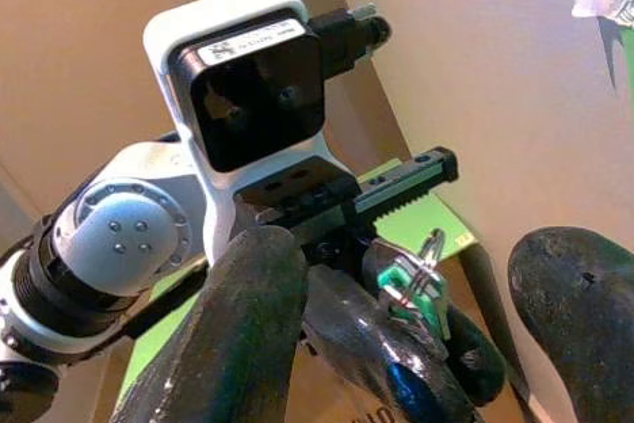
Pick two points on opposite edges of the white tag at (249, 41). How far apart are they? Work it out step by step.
Physical span ≈ 3.0 cm
Edge pixels: (202, 57), (301, 24)
Span in the image = √((301 - 202)² + (57 - 24)²) = 104 px
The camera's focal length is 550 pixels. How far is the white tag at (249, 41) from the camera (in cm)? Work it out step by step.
Distance from the camera = focal length · physical span / span in the image = 550 · 3.0 / 104 = 15.9 cm
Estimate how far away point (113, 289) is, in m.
0.26
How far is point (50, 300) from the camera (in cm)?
26.3
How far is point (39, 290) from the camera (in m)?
0.26
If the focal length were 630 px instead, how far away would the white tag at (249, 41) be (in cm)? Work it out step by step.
Distance from the camera = focal length · physical span / span in the image = 630 · 3.0 / 104 = 18.2 cm
